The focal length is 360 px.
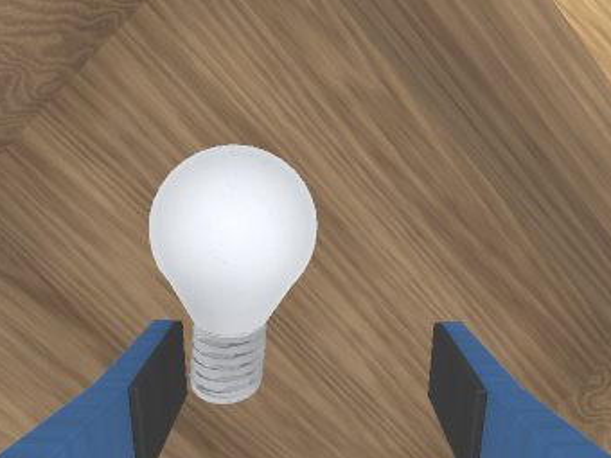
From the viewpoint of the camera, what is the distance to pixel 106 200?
0.15m

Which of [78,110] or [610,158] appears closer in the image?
[610,158]

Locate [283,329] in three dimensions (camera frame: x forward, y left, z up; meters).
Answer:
(0.161, 0.009, -0.043)

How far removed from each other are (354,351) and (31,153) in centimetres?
15.5

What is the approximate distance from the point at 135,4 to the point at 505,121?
12.9cm

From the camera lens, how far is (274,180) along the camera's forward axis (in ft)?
0.34

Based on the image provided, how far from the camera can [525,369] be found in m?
0.17

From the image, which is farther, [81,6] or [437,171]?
[437,171]

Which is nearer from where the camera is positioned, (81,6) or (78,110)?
(81,6)

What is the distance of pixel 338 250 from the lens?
152 millimetres

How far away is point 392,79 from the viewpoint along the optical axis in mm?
134

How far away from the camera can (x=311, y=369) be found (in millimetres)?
167

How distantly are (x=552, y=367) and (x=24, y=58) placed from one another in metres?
0.23

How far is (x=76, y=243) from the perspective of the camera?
0.15m

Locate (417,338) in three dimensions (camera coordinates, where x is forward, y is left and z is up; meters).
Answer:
(0.163, -0.050, -0.048)

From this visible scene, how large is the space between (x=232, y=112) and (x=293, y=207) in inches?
2.23

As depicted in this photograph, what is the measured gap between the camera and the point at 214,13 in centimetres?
12.7
